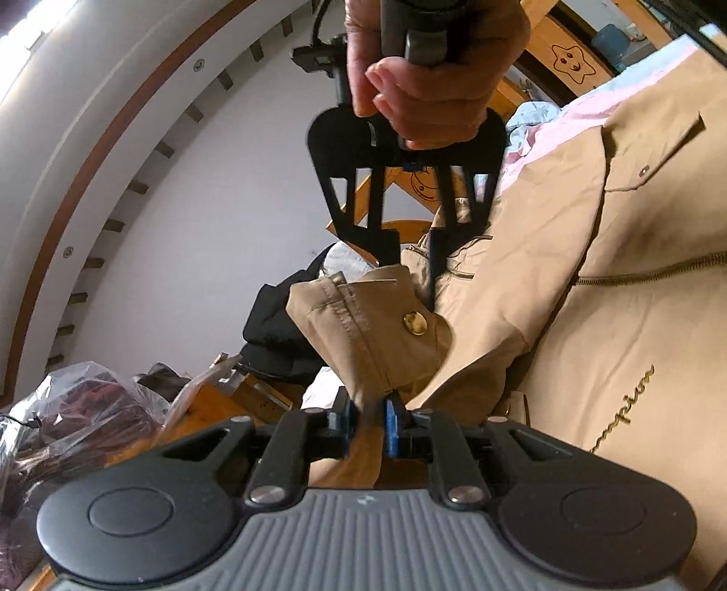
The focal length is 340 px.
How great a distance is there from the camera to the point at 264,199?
224.5 cm

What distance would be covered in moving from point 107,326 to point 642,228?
10.705ft

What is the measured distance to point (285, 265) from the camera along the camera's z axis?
2.307 m

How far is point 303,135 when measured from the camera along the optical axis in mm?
2195

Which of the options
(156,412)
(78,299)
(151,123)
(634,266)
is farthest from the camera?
(78,299)

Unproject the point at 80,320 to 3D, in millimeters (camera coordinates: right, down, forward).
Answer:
(-2670, 75, 2276)

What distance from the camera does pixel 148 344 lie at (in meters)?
2.334

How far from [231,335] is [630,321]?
2508 millimetres

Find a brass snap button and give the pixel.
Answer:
(413, 324)

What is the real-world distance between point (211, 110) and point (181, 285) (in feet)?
4.680

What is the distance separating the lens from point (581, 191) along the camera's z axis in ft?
0.922

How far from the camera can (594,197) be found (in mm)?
249

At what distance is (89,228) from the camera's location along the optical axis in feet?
5.809

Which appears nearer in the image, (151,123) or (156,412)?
(156,412)

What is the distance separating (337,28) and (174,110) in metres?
1.466

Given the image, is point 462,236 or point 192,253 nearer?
point 462,236

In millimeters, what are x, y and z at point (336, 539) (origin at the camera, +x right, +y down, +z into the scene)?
(-5, 38, 47)

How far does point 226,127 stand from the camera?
215.8 centimetres
